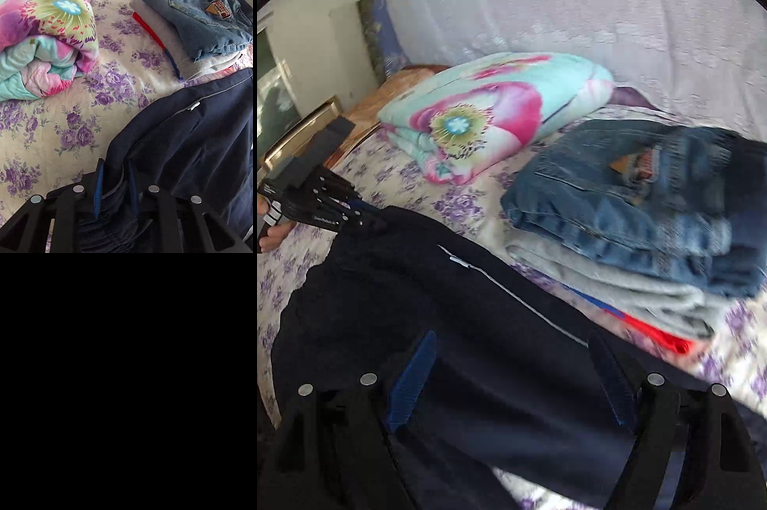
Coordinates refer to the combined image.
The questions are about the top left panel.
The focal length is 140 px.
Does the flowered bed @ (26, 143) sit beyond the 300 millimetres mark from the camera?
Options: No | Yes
No

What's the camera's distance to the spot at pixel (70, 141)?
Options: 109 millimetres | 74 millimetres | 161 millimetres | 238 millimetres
161 millimetres

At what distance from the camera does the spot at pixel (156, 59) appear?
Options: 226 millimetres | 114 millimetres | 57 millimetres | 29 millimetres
226 millimetres

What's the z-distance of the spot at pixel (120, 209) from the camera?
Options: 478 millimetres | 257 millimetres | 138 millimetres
138 millimetres

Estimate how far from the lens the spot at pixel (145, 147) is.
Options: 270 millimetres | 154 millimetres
154 millimetres

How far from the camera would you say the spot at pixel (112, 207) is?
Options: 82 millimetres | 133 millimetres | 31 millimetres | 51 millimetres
133 millimetres

